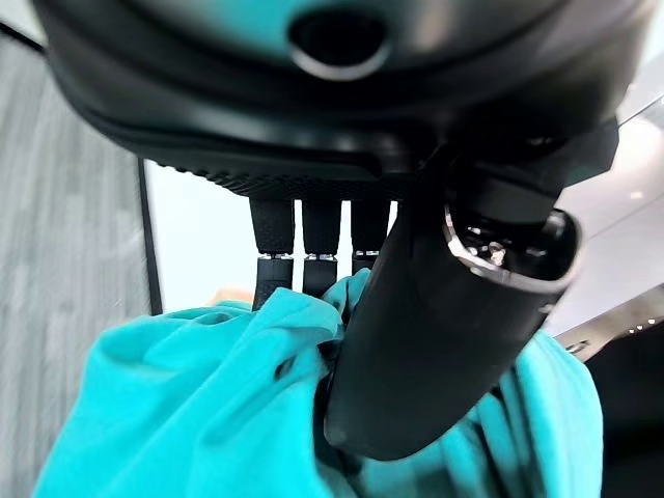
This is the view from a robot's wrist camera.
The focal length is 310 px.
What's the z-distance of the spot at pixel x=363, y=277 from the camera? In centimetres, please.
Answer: 11.0cm
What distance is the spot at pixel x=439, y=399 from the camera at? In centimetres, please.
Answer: 6.8cm
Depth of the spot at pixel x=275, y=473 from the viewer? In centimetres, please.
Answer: 7.2cm
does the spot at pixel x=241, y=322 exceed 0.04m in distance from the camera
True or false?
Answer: True
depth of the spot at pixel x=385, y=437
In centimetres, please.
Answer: 8.0cm
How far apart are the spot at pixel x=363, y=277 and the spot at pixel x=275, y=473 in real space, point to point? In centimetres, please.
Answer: 6.2cm
